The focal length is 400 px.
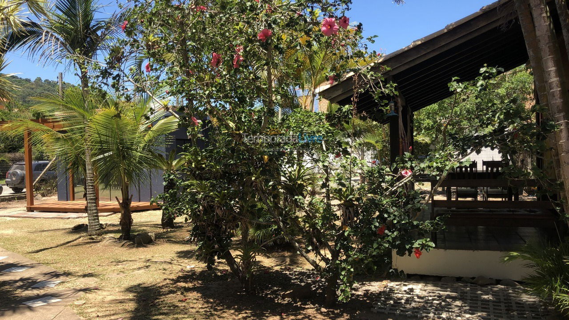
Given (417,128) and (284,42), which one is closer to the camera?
(284,42)

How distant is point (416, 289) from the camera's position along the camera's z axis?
18.1 feet

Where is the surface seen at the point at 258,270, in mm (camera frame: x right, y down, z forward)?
(-422, 1830, 6656)

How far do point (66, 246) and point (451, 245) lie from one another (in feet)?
24.3

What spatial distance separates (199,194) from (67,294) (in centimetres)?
237

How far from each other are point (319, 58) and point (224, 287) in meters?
4.87

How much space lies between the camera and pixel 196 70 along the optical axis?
16.2 feet

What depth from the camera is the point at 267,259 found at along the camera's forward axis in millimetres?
7449

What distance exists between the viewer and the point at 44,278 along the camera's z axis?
612 cm

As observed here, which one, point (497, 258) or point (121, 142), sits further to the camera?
point (121, 142)

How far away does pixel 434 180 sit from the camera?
19.9 ft

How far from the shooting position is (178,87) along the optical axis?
467 cm

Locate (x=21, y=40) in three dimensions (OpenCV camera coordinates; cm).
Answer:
(-559, -255, 857)

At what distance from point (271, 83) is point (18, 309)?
4026mm

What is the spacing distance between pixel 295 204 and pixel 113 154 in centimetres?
459

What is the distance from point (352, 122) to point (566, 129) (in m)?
2.13

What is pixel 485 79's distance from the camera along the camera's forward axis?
14.0ft

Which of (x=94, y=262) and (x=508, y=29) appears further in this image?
(x=94, y=262)

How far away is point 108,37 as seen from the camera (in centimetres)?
815

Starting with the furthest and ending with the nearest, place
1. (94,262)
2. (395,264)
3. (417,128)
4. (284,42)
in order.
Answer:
(417,128), (94,262), (395,264), (284,42)

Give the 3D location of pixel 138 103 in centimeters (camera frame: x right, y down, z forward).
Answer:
(-299, -115, 828)

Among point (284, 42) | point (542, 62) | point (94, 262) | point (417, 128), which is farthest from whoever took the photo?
point (417, 128)

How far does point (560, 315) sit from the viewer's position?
167 inches
